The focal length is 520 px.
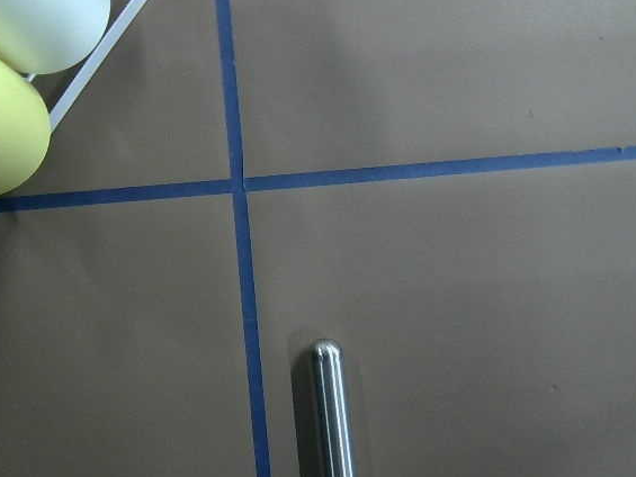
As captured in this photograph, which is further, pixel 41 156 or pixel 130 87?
pixel 130 87

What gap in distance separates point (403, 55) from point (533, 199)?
133 mm

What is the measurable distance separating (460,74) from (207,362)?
0.26 m

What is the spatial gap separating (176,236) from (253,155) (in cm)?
7.6

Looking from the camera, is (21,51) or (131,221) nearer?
(21,51)

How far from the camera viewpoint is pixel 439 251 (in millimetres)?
361

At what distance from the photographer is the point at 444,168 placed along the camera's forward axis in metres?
0.36

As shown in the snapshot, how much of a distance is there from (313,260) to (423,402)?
0.406 feet

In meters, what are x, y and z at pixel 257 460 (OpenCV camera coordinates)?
(-0.042, 0.152, 0.357)

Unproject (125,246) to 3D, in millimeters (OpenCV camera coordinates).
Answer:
(-131, 6, 354)

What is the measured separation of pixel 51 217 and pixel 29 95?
0.11m

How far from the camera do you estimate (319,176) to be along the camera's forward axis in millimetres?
359

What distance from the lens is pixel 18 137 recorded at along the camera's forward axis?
24.8cm

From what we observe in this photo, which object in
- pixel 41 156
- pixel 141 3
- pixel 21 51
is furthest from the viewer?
pixel 141 3

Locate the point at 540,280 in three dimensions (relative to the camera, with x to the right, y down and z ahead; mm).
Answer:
(154, 29, 364)

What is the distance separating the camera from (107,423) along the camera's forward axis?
353mm

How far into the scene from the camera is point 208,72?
13.99 inches

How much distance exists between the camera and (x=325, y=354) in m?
0.35

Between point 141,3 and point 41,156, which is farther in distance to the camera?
point 141,3

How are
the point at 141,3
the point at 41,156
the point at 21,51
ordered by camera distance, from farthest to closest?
the point at 141,3 > the point at 41,156 > the point at 21,51

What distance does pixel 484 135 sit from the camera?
1.189 feet

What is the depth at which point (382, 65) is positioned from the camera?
36.0 cm

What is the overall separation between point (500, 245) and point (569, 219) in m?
0.05
